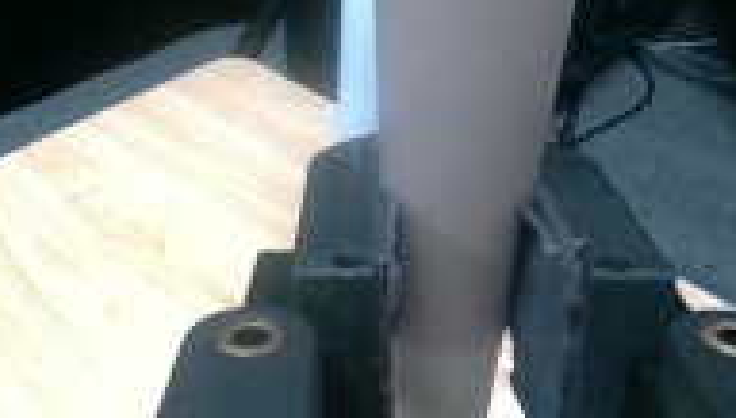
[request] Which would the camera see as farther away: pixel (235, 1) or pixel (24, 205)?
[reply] pixel (235, 1)
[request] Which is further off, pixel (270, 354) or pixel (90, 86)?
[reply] pixel (90, 86)
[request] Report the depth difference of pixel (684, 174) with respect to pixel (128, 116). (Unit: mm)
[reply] 1009
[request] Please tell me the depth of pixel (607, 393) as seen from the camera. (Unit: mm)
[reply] 79
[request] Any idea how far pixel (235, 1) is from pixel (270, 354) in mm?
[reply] 1861
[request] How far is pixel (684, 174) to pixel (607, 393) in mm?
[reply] 1674
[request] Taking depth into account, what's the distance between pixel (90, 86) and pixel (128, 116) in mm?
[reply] 1119
